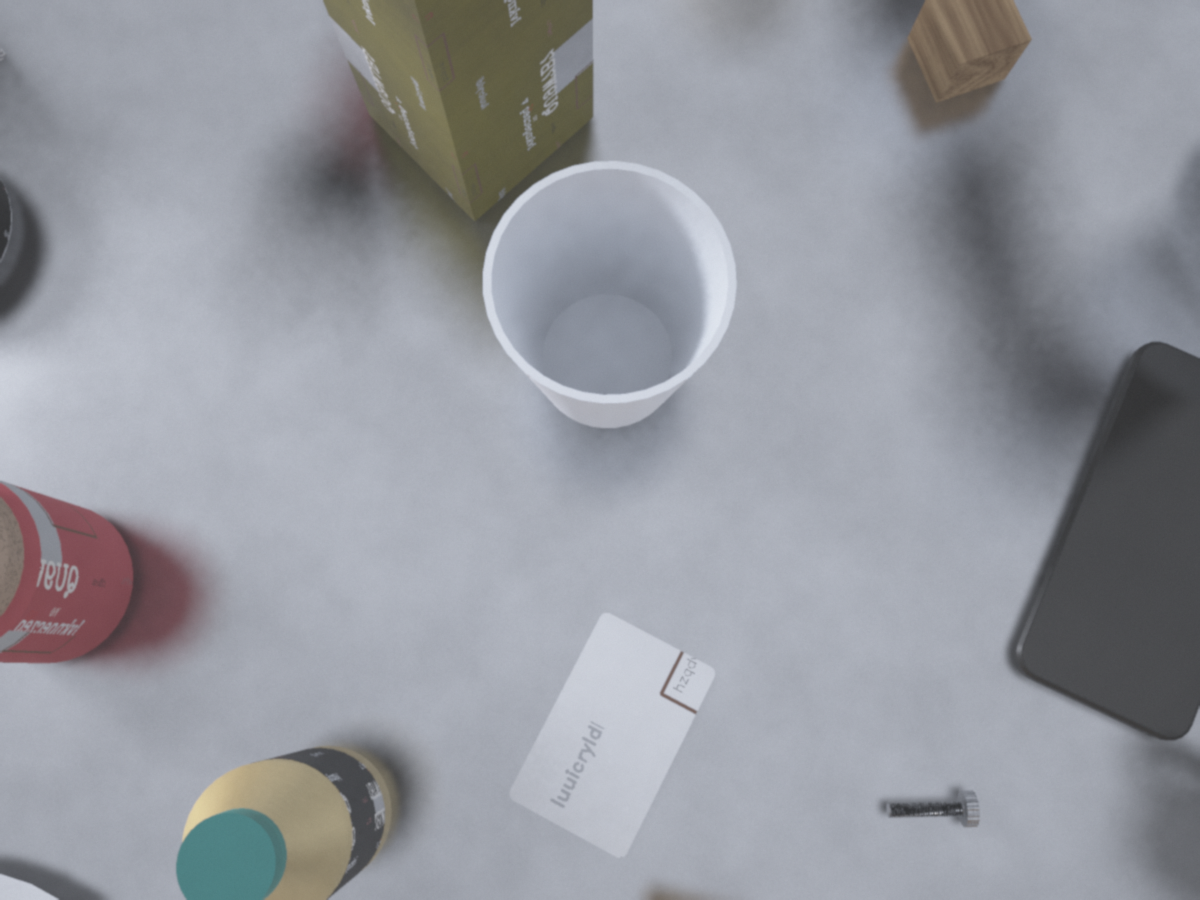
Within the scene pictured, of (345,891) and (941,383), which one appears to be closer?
(345,891)

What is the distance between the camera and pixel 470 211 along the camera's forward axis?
51.8 cm

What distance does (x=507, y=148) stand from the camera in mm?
492

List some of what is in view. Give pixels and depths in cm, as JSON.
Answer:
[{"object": "cup", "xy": [609, 288], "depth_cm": 51.2}, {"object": "bottle", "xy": [285, 828], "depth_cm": 37.1}]

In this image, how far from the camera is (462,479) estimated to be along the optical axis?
0.506m

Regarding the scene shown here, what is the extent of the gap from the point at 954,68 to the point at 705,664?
0.280m

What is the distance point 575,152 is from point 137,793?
33.5cm

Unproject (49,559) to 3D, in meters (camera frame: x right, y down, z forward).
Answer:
(-0.196, 0.039, 0.417)

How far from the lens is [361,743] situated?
0.485 meters

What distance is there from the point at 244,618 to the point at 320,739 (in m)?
0.061

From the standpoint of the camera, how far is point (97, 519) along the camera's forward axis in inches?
19.00

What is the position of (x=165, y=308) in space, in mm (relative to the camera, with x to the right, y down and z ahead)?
(-193, -63, 520)

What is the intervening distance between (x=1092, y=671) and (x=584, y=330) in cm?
25.7

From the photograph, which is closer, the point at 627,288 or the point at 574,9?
the point at 574,9

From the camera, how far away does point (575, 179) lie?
0.424 metres

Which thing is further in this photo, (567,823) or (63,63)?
(63,63)

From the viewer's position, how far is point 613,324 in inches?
20.27

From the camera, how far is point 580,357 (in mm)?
512
